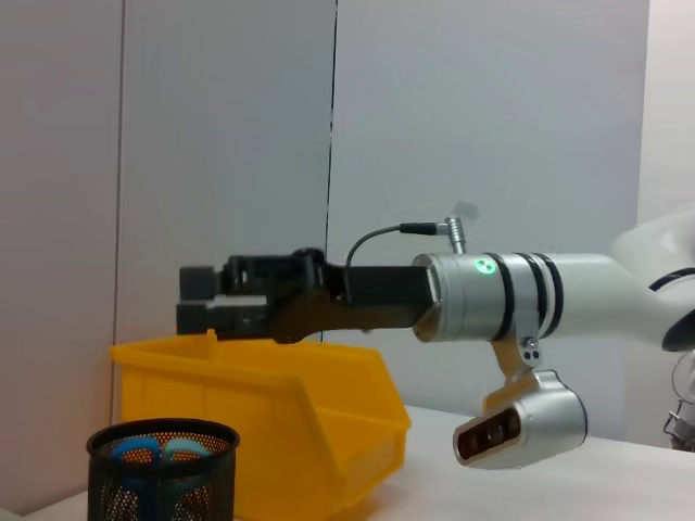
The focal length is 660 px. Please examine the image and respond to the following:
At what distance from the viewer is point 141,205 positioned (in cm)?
61.0

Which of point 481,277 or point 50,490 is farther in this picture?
point 50,490

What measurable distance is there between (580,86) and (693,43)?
173.3 centimetres

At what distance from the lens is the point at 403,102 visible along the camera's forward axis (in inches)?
35.92

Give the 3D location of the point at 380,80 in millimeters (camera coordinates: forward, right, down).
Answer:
(926, 56, -255)

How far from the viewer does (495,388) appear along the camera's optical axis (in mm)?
867

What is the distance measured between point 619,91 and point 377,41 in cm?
32.7

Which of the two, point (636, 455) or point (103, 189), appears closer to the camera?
point (103, 189)

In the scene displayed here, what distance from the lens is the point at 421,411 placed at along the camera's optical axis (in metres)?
0.863

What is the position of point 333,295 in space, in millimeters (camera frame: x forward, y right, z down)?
(397, -4, 20)

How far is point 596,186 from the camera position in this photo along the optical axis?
0.818 metres

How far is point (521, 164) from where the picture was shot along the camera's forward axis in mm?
852

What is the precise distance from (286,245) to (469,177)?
259 millimetres

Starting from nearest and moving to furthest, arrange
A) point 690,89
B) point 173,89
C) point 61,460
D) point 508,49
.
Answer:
1. point 61,460
2. point 173,89
3. point 508,49
4. point 690,89

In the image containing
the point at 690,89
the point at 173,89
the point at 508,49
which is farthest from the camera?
the point at 690,89

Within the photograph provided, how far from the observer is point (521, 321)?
416 mm

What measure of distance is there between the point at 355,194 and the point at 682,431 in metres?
1.399

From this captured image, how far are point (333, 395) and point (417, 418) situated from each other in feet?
0.830

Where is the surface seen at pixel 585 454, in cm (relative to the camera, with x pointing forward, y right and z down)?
(71.6, 26.3, 20.5)

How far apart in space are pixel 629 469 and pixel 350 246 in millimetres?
450

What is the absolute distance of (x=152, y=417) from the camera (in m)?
0.543

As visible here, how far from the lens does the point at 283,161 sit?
2.750 ft

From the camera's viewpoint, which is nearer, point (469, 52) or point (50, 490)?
point (50, 490)
